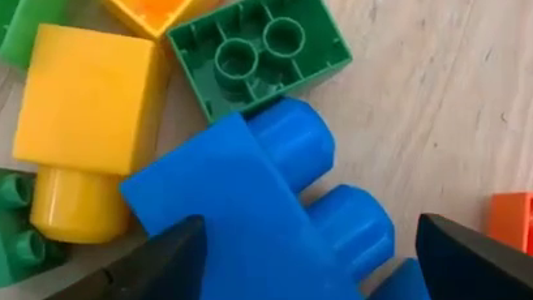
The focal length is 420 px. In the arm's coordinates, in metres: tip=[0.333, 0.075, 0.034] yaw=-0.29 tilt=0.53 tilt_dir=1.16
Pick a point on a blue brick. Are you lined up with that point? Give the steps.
Blue brick: pixel (240, 235)
Going straight down, the gripper lands at: (306, 231)
Offset right in the picture ≈ -0.017 m
Offset up in the picture ≈ -0.002 m
Picture right, in the arm's axes = (cos(yaw), sin(yaw)) = (cos(-0.29), sin(-0.29)) = (0.958, -0.286)
Picture up, in the arm's axes = (-sin(yaw), cos(yaw)) = (0.286, 0.958)
Move = offset right × picture right + offset up × picture up = -0.017 × (0.958, -0.286) + (-0.002) × (0.286, 0.958) = (-0.017, 0.003) m
Goal = tip + move = (0.333, 0.075) + (-0.017, 0.003) = (0.316, 0.078) m
Length of the move = √((-0.017)² + 0.003²) = 0.017 m
Lined up (within 0.02 m)? 0.017 < 0.02, so yes
